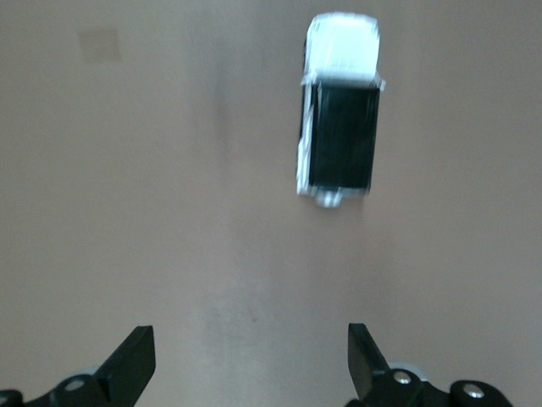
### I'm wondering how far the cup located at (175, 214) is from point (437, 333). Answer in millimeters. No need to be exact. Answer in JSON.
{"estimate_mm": null}

### So how far away from us is point (477, 171) in this picture? Answer in millimeters. No need to be exact. Answer in JSON.
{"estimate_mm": 271}

### Determine the distance from the white jeep toy located at (339, 127) to point (381, 112). Answer in millimeters. No need to be exact. Answer in JSON.
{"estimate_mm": 67}

